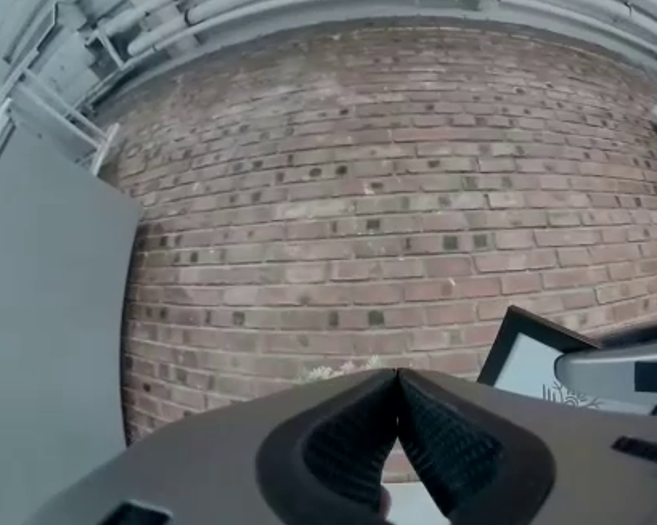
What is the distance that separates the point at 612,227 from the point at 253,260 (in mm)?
1132

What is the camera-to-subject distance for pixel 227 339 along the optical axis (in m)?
0.682

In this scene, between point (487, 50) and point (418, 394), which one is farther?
point (487, 50)

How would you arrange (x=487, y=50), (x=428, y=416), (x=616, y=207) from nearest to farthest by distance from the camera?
(x=428, y=416) → (x=616, y=207) → (x=487, y=50)

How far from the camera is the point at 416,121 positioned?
27.12 inches

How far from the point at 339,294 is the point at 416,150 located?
49.0 cm

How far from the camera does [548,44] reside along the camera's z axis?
0.634 m

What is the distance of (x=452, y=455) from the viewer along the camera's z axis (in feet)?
0.193

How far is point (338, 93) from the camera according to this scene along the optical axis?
807 millimetres

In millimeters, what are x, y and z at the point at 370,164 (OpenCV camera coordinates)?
(117, -296, 691)

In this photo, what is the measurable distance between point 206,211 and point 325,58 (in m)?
0.814

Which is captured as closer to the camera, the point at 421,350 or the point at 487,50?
the point at 421,350

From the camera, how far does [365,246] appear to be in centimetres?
63.3

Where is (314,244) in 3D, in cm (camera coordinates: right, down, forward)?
(-4.0, -4.8, 67.4)

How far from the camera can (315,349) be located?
606 mm

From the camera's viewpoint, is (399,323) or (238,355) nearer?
(399,323)

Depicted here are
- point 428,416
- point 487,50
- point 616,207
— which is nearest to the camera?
point 428,416

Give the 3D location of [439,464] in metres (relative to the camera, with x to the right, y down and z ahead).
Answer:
(0.034, 0.072, 0.065)

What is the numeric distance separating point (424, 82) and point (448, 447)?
1041 millimetres

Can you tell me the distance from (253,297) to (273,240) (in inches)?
6.74

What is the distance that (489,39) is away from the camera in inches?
28.45

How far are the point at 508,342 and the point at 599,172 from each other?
35.92 inches

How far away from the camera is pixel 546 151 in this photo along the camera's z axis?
54.0 centimetres
